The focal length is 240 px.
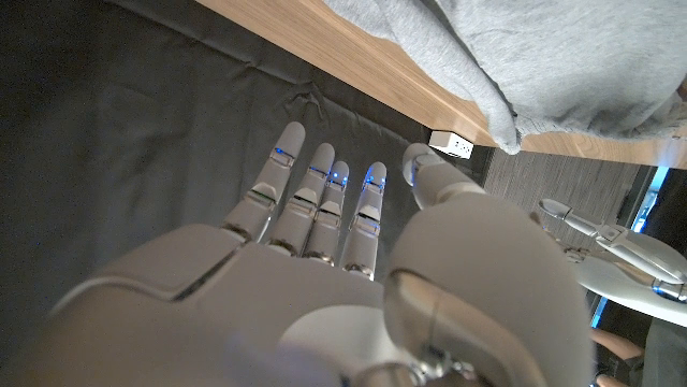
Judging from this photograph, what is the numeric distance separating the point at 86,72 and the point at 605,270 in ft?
2.18

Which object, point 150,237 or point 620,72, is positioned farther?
point 150,237

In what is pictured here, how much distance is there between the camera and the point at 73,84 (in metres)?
0.31

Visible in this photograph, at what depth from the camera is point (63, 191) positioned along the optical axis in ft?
1.08

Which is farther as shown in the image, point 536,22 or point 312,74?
point 312,74

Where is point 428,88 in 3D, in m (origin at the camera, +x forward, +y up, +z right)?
(0.434, 0.186, 0.164)

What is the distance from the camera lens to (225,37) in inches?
15.33

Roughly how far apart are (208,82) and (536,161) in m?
1.96

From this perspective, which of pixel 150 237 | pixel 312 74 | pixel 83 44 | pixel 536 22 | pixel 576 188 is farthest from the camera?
pixel 576 188

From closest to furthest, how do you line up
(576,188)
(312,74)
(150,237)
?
1. (150,237)
2. (312,74)
3. (576,188)

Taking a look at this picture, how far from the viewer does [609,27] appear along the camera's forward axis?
0.602 ft

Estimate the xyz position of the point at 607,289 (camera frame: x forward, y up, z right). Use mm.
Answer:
(259, -91, 292)

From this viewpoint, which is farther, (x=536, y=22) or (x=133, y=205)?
(x=133, y=205)

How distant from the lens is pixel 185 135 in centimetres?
38.8

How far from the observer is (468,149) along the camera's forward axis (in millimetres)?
769

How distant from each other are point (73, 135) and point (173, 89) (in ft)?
0.45

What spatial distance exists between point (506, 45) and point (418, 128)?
49.3 centimetres

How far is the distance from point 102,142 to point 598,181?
209.7 centimetres

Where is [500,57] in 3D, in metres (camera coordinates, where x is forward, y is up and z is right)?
(0.245, 0.135, 0.167)

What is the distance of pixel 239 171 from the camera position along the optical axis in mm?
445

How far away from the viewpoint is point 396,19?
0.23 m

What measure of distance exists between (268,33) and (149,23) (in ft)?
0.54

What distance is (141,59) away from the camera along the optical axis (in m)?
0.34
